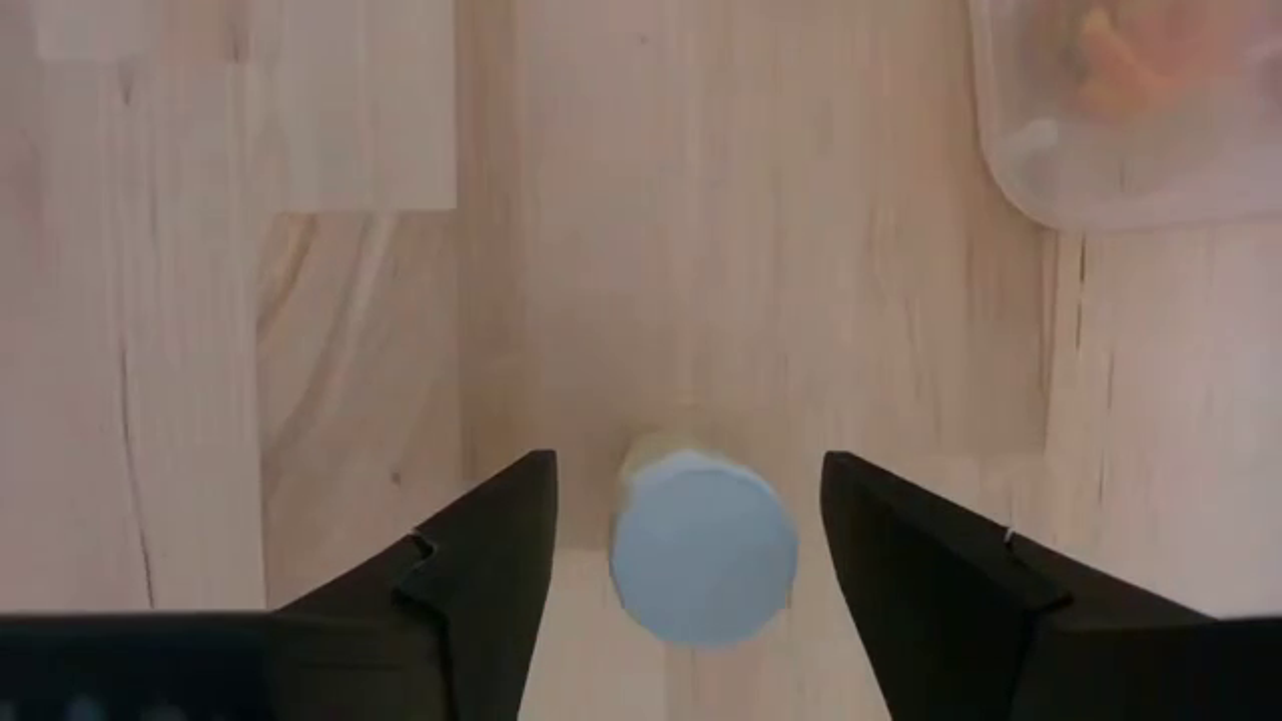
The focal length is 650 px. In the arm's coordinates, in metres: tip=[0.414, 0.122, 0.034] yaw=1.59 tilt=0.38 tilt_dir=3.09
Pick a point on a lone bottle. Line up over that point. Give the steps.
Lone bottle: at (702, 545)
Going straight down, the gripper lands at: (699, 472)
Offset right in the picture ≈ -0.002 m
Offset up in the picture ≈ -0.006 m
Picture right, in the arm's axes = (cos(yaw), sin(yaw)) = (cos(1.59), sin(1.59)) = (-0.019, 1.000)
Picture up, in the arm's axes = (-sin(yaw), cos(yaw)) = (-1.000, -0.019)
Move = offset right · picture right + offset up · picture up = -0.002 · (-0.019, 1.000) + (-0.006) · (-1.000, -0.019) = (0.006, -0.002) m
Goal = tip + move = (0.414, 0.122) + (0.006, -0.002) = (0.420, 0.120) m
Length of the move = √(0.006² + (-0.002)²) = 0.006 m
Lined up already (within 0.02 m)? 0.006 < 0.02, so yes
